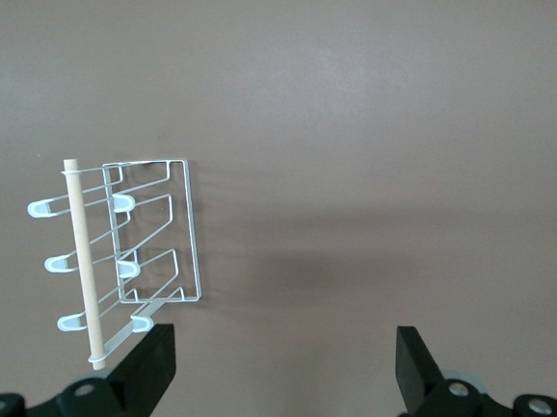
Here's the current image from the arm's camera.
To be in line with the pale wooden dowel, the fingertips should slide 254mm to the left.
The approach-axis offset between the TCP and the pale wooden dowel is 252mm.
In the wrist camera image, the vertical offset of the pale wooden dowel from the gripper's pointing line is 48mm up.
